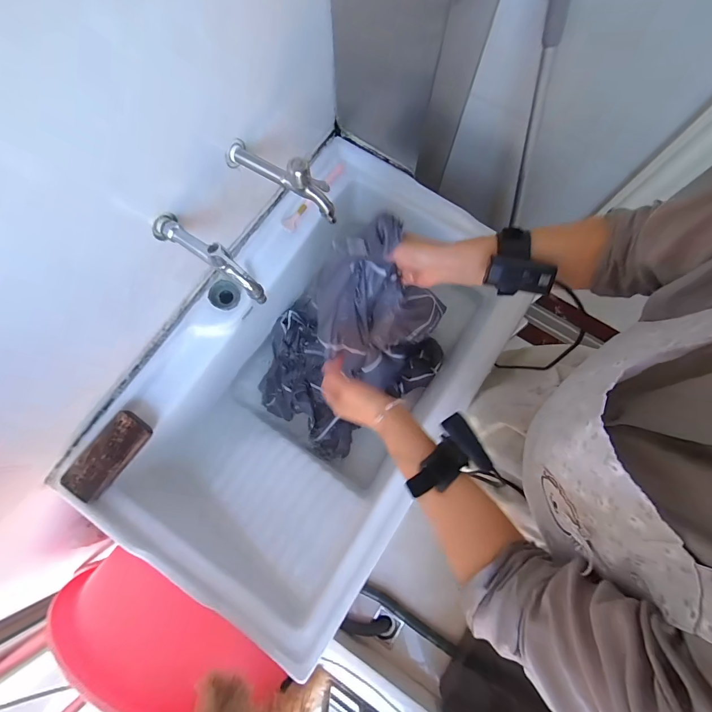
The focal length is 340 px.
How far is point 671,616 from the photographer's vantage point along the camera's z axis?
187mm

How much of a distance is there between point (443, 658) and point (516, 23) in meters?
1.70

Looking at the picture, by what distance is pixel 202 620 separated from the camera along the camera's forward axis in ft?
2.17

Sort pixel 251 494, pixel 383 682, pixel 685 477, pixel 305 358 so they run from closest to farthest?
pixel 685 477
pixel 251 494
pixel 305 358
pixel 383 682

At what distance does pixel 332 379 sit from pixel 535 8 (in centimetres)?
72.3

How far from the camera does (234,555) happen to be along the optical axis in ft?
1.91

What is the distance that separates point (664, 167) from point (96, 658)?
4.098 feet

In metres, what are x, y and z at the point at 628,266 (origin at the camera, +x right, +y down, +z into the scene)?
(0.279, -0.092, 0.351)

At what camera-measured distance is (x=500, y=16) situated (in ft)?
1.92

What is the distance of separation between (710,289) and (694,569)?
0.655 feet

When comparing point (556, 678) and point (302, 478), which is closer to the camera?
point (556, 678)

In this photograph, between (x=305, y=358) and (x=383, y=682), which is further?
(x=383, y=682)

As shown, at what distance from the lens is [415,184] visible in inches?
27.04

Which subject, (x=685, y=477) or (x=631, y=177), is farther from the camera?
(x=631, y=177)

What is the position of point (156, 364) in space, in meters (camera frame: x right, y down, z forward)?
(-0.348, 0.014, 0.598)

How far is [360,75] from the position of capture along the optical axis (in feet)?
2.64

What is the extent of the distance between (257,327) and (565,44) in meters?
0.78

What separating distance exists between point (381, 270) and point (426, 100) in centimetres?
64.6

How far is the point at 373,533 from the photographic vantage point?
587 mm

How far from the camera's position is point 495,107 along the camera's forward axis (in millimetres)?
744

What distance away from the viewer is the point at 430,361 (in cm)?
74.8

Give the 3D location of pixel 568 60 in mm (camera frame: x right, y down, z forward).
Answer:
(394, -547, 635)

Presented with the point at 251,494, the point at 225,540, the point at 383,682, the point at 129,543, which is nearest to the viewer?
the point at 129,543
